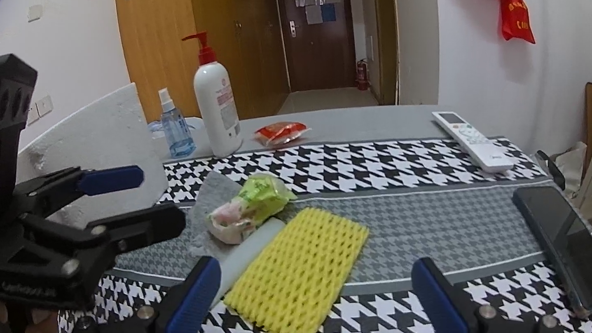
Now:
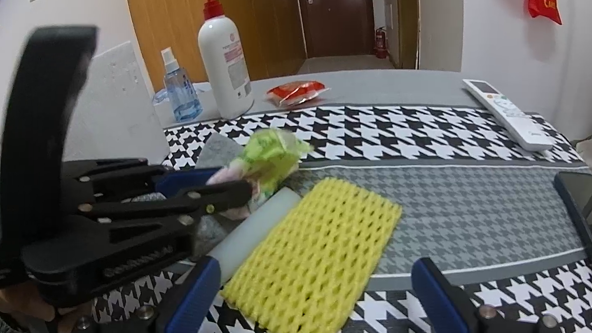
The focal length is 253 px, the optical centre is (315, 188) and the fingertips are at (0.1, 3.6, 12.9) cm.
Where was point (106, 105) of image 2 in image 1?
[113, 140]
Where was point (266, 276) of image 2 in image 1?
[260, 285]
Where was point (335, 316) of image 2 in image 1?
[317, 313]
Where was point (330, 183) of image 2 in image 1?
[309, 212]
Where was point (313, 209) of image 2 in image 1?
[296, 232]
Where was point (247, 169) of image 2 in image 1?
[245, 206]
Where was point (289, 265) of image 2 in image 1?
[278, 277]
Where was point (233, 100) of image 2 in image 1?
[225, 140]
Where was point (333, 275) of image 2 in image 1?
[314, 283]
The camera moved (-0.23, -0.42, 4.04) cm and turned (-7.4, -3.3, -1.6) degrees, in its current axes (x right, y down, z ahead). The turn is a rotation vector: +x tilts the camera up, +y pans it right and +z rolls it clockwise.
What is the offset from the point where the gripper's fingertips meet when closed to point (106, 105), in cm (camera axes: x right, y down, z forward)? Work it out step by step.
Match in image 1: (113, 140)
Lens distortion: too large to triangulate
Estimated depth ≈ 18.1 cm
Right of the camera ≈ -21.5 cm
Down from the camera ≈ -8.5 cm
Offset = (right, down, depth) - fingertips = (-21.5, -8.5, 18.1) - (0.1, 3.6, 12.9) = (-21.6, -12.1, 5.2) cm
Between the fingers? no
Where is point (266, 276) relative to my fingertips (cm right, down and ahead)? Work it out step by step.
Match in image 1: (260, 285)
Lens distortion: too large to triangulate
Estimated depth ≈ 13.6 cm
Right of the camera ≈ -2.8 cm
Down from the camera ≈ 5.0 cm
Offset = (right, down, depth) - fingertips = (-2.8, 5.0, 13.6) - (0.1, 3.6, 12.9) = (-2.9, 1.4, 0.7) cm
Between the fingers? maybe
